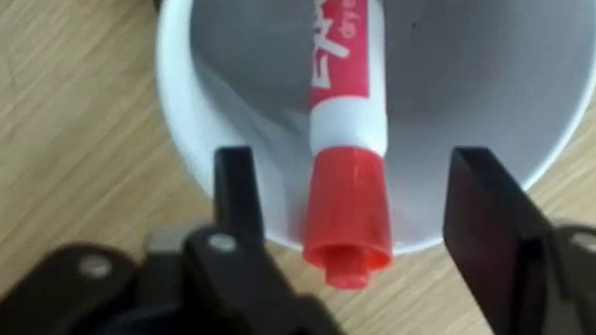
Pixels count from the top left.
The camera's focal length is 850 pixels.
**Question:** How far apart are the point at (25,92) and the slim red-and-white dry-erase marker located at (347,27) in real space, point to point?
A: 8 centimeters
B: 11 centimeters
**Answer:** B

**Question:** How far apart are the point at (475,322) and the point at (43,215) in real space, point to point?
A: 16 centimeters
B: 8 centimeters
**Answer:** A

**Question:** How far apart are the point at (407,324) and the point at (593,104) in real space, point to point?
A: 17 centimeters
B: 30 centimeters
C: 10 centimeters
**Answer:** C

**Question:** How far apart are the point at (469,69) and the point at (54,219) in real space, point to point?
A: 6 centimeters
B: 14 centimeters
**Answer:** B

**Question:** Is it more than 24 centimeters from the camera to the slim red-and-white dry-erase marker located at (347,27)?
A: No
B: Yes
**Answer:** A

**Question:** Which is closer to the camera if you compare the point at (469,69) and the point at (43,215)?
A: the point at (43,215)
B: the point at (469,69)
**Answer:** B

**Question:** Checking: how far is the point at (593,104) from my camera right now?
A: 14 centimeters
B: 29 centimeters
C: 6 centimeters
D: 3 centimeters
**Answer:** B

